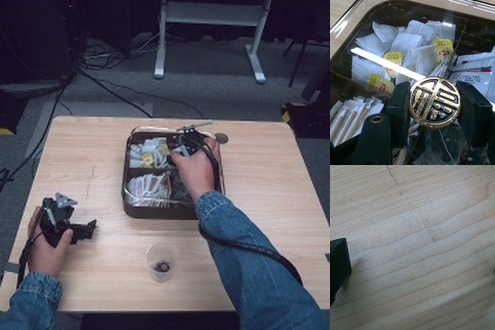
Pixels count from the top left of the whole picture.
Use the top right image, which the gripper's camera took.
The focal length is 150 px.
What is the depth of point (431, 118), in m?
0.084
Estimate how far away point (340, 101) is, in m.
0.181
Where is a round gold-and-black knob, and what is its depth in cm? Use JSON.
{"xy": [434, 102], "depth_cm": 8.7}
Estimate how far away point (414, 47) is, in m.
0.177
